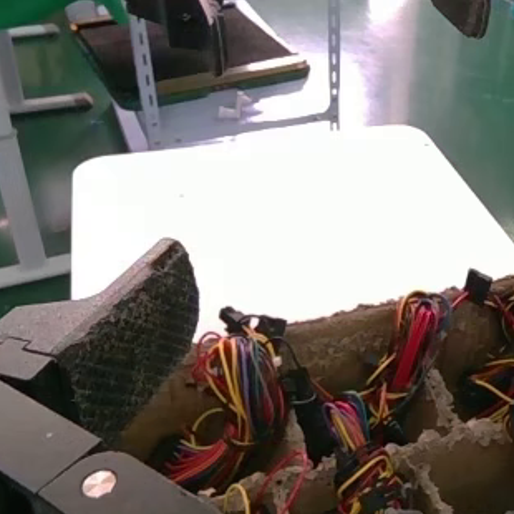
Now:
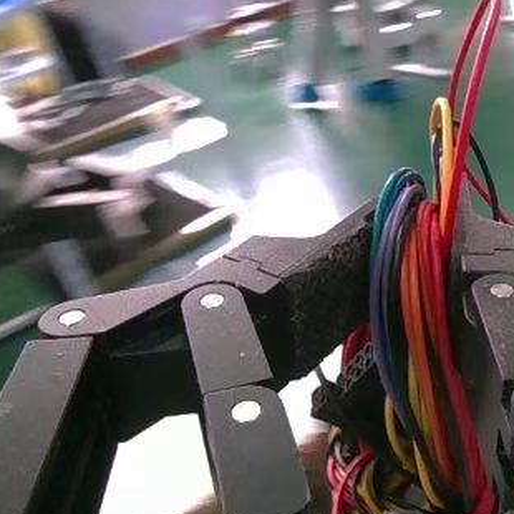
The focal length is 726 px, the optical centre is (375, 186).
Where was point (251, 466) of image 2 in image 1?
on the gripper
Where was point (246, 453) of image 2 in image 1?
on the gripper
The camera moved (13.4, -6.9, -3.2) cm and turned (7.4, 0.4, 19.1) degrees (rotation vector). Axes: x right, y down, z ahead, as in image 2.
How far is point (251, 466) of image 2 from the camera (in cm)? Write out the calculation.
Match in image 1: it moves with the camera, so can't triangulate
Estimated depth ≈ 8.0 cm
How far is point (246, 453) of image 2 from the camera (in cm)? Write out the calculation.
Match in image 1: it moves with the camera, so can't triangulate
Estimated depth ≈ 8.2 cm
